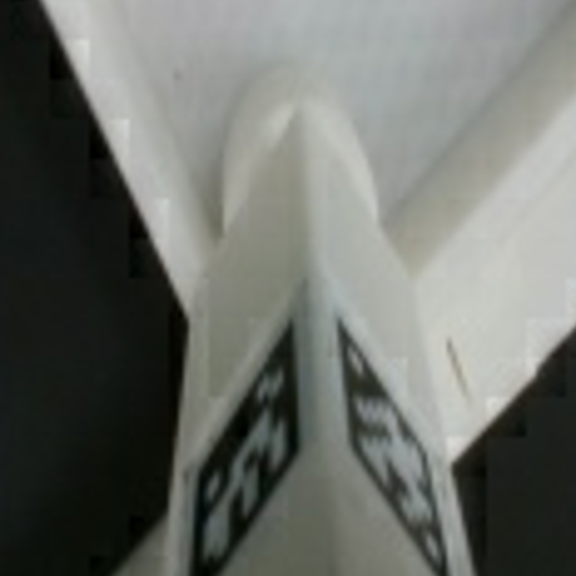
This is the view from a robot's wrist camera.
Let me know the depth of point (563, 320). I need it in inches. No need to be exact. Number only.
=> 7
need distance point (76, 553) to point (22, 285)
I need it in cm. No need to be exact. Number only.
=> 4
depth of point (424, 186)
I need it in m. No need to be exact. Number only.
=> 0.19
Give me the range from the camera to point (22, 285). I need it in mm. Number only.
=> 189
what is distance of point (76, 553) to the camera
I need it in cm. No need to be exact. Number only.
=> 20
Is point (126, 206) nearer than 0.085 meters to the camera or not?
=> no
